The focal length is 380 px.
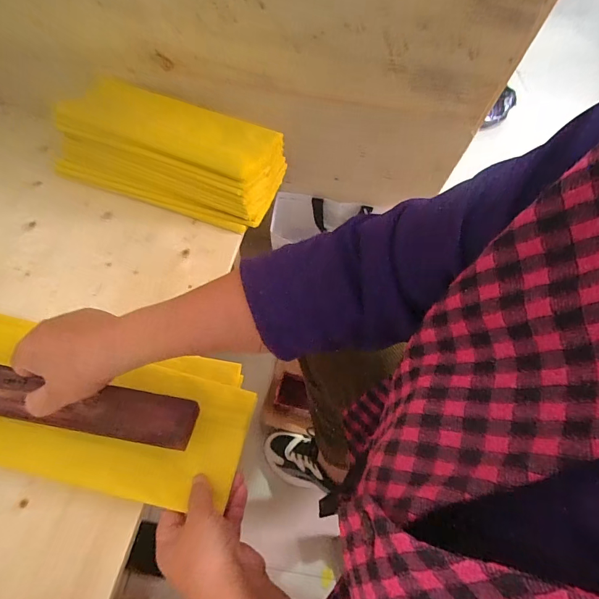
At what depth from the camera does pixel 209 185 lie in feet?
1.910

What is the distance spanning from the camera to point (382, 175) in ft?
2.649

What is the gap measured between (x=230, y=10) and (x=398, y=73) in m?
0.268

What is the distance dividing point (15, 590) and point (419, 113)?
0.793 meters

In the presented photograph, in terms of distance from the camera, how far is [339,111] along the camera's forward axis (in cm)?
67.3

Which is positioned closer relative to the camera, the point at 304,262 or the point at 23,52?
the point at 304,262

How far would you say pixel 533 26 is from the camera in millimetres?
498

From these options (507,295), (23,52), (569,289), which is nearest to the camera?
(569,289)

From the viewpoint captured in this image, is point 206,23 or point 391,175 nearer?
point 206,23

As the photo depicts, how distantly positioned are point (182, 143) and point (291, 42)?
0.230 metres

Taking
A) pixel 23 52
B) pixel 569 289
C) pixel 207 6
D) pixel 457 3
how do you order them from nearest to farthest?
pixel 569 289 → pixel 457 3 → pixel 207 6 → pixel 23 52

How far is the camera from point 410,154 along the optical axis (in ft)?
2.417

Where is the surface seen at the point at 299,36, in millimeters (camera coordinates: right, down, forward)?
(0, -400, 570)

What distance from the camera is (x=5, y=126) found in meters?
0.753

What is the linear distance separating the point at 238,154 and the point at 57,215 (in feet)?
1.044

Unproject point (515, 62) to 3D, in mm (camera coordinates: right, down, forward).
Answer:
(312, -343, 543)

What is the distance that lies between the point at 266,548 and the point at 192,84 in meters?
0.852

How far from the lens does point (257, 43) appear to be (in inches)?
23.06

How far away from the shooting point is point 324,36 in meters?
0.564

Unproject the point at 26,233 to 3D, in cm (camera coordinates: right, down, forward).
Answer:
(-42.7, -10.4, 58.8)

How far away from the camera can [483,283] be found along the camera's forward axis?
0.655 feet

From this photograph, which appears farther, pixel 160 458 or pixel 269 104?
pixel 269 104

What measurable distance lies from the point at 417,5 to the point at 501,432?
0.550 meters
